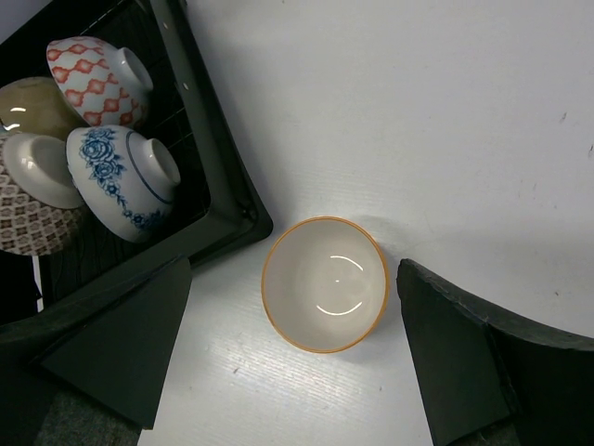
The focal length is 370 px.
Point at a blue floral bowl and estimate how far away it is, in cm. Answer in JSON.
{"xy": [124, 172], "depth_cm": 30.3}
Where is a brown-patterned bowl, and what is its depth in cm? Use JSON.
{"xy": [35, 228], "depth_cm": 31.2}
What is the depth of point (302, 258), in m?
0.367
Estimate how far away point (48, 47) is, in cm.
34.9
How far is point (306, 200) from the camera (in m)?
0.386
